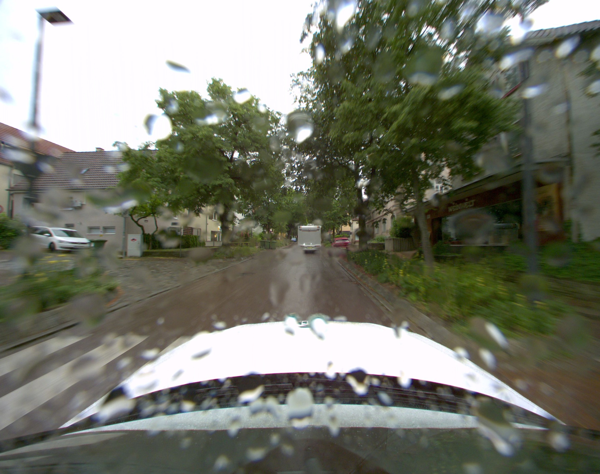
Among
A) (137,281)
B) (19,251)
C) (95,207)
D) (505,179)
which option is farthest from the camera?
(95,207)

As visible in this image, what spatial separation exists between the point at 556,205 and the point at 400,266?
630 cm

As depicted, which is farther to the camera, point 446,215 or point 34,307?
point 446,215

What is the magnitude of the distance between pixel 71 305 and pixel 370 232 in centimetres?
3355

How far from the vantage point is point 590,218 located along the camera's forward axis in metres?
7.28

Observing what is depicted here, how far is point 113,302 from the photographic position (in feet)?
17.9

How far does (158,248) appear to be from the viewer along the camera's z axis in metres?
19.4

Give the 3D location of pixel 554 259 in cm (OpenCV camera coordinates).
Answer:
(688, 66, 618)

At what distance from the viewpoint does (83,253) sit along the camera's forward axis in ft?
57.2

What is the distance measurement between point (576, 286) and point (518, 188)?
5.38 meters

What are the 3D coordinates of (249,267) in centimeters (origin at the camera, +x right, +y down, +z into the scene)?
(-283, 165, 1166)

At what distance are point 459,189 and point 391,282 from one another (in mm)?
7933

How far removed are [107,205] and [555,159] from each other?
23.2 meters

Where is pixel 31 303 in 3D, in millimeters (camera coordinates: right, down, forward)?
(-4736, 1160, 3894)

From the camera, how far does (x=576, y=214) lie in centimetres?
735

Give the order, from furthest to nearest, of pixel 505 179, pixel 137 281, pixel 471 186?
pixel 471 186 → pixel 505 179 → pixel 137 281

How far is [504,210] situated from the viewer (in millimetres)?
14927

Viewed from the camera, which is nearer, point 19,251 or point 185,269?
point 185,269

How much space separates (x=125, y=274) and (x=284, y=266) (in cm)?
693

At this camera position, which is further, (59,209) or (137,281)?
(59,209)

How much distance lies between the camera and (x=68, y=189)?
727 inches

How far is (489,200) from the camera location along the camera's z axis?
10.6 metres

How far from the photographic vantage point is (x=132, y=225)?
18709mm
